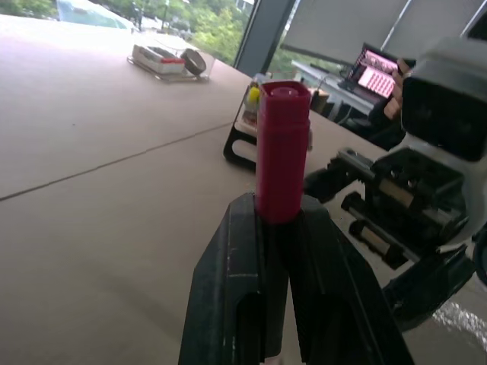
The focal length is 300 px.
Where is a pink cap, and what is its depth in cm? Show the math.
Location: (281, 152)
Opposite edges: (279, 223), (285, 81)
Apparent size = √((285 − 279)² + (223 − 81)²) = 142 px
Actual size ≈ 3.6 cm
Distance = focal length × actual size / apparent size = 300 × 3.6 / 142 = 7.6 cm
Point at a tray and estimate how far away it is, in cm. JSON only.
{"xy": [170, 60], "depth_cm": 48.8}
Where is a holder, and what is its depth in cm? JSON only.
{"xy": [248, 140], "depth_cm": 34.0}
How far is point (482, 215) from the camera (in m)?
0.150
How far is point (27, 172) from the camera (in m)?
0.220
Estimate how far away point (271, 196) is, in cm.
7.6
